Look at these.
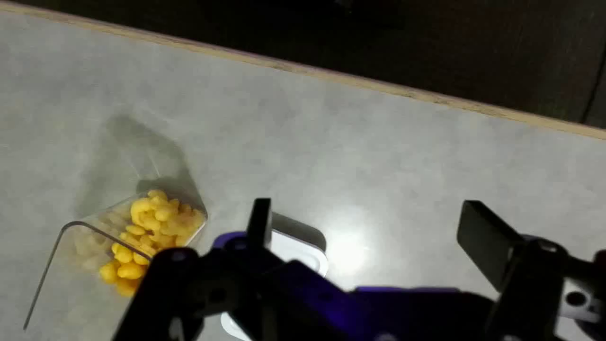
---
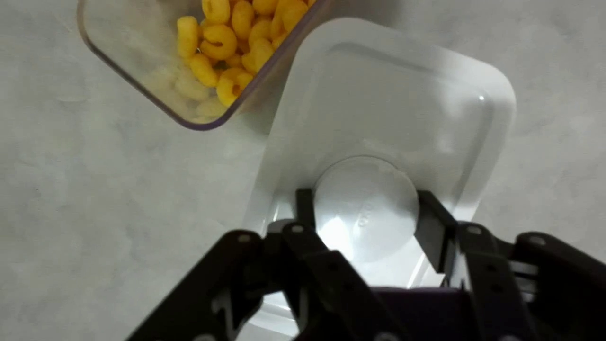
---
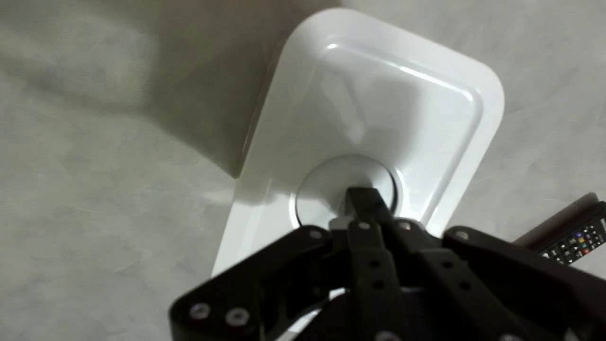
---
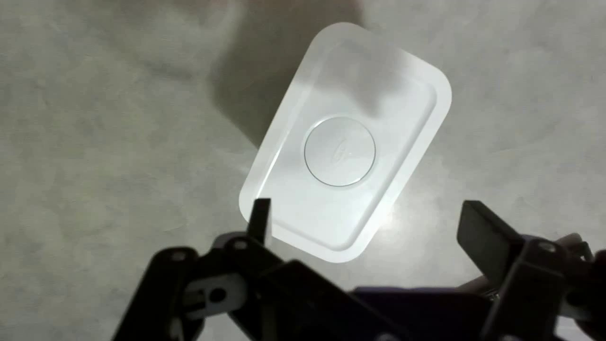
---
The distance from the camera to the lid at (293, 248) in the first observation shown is 467 millimetres.
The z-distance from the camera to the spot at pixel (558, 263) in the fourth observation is 107 millimetres.
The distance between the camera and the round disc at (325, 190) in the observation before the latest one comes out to 178 millimetres.
